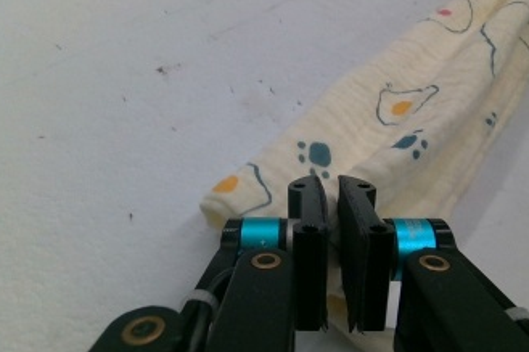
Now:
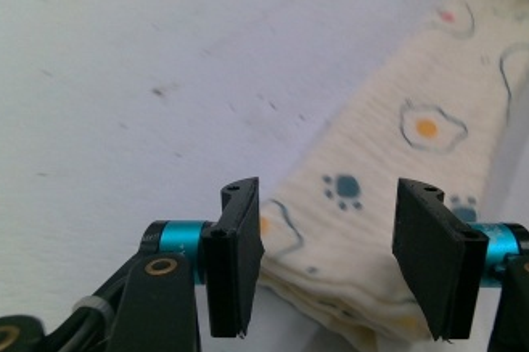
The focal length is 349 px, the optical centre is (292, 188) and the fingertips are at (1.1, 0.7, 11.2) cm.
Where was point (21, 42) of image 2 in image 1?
[39, 18]
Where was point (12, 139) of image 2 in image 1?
[17, 103]
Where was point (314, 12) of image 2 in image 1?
[322, 6]
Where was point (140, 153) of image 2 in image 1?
[137, 124]
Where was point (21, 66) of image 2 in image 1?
[36, 39]
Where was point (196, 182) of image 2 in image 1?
[188, 154]
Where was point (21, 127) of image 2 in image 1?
[28, 94]
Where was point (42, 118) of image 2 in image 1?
[49, 86]
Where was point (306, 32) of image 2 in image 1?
[312, 25]
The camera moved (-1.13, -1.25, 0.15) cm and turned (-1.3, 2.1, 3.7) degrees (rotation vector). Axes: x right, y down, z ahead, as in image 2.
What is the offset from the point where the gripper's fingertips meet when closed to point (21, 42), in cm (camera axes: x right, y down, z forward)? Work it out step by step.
In image 1: (39, 18)
Lens distortion: small
Without the rotation = (39, 18) rotated by (1.3, -2.1, -3.7) degrees = (5, 21)
Disparity in y = 21 - 42 = -21 px
Pixels from centre = 21 - 188 = -167 px
Depth = (focal length * move down - pixels from centre * move ahead) / disparity = (349 * (-1.25) - (-167) * 0.15) / (-21) = (-436.25 - (-25.05)) / (-21) = -411.2 / (-21) = 19.6 cm
Right of the camera ~ -15.4 cm
Down from the camera ~ -8.3 cm
From the fingertips = (right, down, depth) - fingertips = (-15.4, -8.3, 19.6) - (1.1, 0.7, 11.2) = (-16.5, -9.0, 8.4) cm
Between the fingers? no
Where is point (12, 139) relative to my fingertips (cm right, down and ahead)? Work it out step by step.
In image 1: (17, 103)
Lens distortion: small
Without the rotation = (17, 103) rotated by (1.3, -2.1, -3.7) degrees = (-11, 111)
Disparity in y = 111 - 139 = -28 px
Pixels from centre = 111 - 188 = -77 px
Depth = (focal length * move down - pixels from centre * move ahead) / disparity = (349 * (-1.25) - (-77) * 0.15) / (-28) = (-436.25 - (-11.55)) / (-28) = -424.7 / (-28) = 15.2 cm
Right of the camera ~ -12.4 cm
Down from the camera ~ -2.2 cm
From the fingertips = (right, down, depth) - fingertips = (-12.4, -2.2, 15.2) - (1.1, 0.7, 11.2) = (-13.5, -2.9, 4.0) cm
Between the fingers? no
